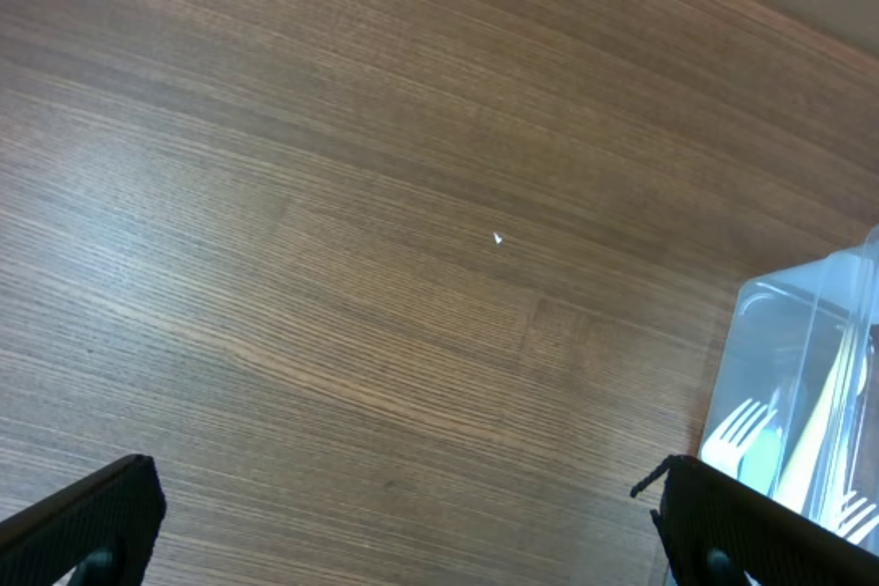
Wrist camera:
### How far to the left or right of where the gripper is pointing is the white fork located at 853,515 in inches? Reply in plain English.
Best guess: 11.5 inches right.

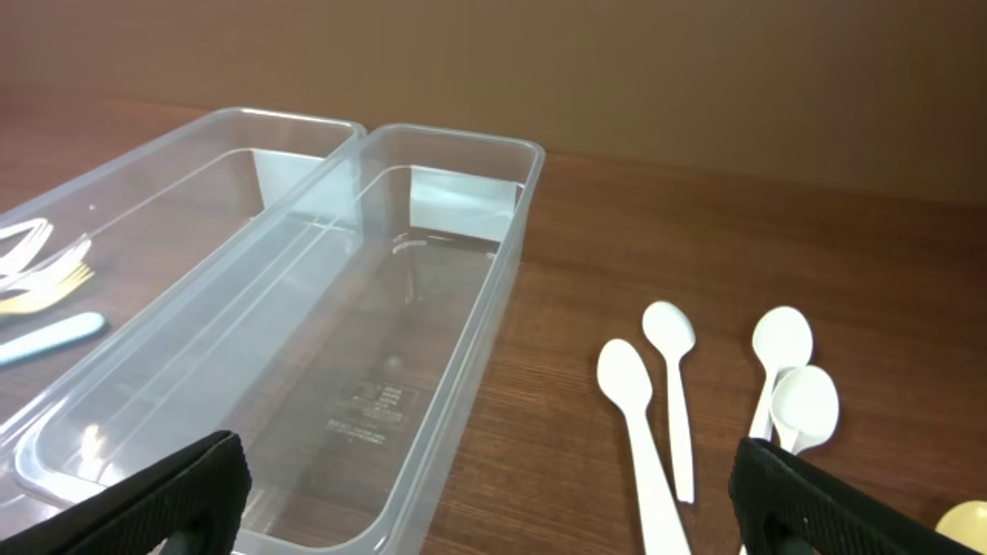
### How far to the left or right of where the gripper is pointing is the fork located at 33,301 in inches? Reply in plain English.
Best guess: 12.9 inches left.

